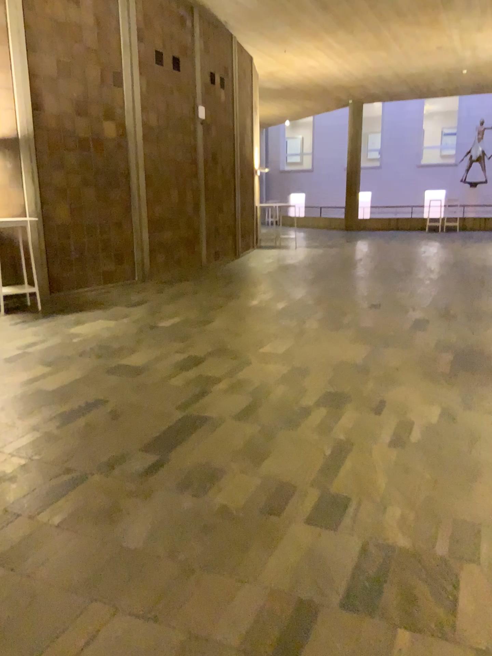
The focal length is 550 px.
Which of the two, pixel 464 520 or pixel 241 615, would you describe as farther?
pixel 464 520

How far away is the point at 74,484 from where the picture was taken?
282 centimetres

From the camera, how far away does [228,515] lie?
253 cm

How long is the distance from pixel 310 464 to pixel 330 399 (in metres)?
0.98

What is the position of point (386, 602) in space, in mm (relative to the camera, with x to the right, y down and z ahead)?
(511, 1013, 1963)

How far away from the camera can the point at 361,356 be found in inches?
192

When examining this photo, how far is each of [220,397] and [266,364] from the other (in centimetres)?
84

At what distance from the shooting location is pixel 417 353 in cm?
493

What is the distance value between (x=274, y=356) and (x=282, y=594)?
9.83 feet

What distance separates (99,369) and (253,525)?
2584 mm

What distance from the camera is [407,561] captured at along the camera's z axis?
218 cm

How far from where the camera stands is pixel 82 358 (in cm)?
492

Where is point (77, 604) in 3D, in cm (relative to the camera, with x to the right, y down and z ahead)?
(-61, 103, 198)

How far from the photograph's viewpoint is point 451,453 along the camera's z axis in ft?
10.1

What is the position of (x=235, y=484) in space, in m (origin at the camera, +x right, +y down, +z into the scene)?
(-0.05, 0.84, 2.80)

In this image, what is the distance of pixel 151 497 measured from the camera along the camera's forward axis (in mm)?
2689

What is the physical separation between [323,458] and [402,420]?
778 millimetres

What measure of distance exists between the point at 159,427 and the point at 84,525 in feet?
3.47

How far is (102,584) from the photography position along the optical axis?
81.9 inches

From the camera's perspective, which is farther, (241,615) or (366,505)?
(366,505)
